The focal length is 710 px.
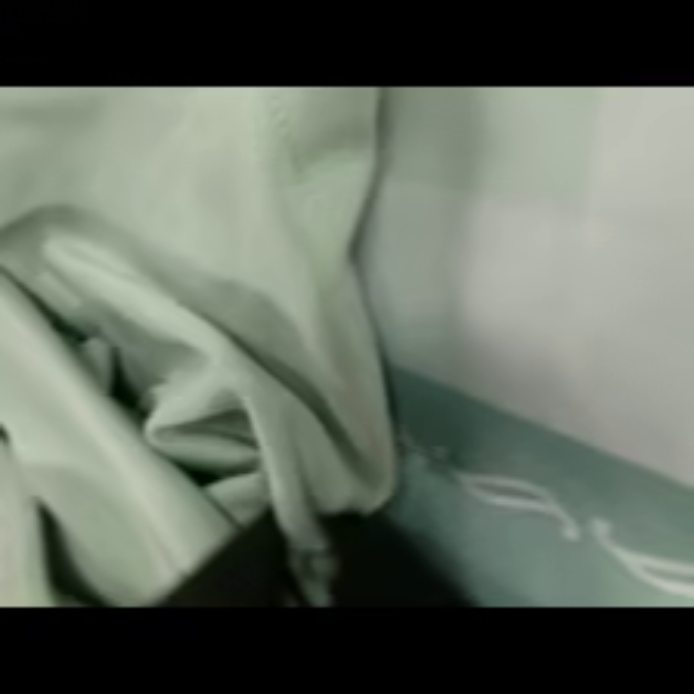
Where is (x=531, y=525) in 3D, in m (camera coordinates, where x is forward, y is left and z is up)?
(0.160, -0.052, -0.031)

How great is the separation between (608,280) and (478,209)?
27mm

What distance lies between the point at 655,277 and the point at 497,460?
0.056m

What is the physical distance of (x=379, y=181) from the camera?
0.151 meters

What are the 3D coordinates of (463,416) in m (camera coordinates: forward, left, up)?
(0.161, -0.037, -0.007)

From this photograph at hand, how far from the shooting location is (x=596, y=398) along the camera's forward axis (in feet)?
0.440

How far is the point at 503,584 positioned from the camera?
17.2cm

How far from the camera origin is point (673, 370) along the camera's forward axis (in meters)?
0.122

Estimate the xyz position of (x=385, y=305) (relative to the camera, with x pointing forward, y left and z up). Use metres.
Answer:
(0.164, -0.019, 0.019)

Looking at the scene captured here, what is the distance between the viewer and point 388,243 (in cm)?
15.6

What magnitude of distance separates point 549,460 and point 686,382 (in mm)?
34

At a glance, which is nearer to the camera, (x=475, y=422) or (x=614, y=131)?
(x=614, y=131)

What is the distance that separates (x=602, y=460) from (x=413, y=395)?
0.045m

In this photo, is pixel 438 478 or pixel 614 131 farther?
pixel 438 478

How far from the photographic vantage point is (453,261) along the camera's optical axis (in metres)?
0.143

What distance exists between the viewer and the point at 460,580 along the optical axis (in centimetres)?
18.0

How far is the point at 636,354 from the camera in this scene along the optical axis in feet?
0.409

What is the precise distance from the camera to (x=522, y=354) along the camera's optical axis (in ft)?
0.463

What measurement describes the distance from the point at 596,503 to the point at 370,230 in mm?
75

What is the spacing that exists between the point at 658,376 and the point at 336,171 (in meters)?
0.074
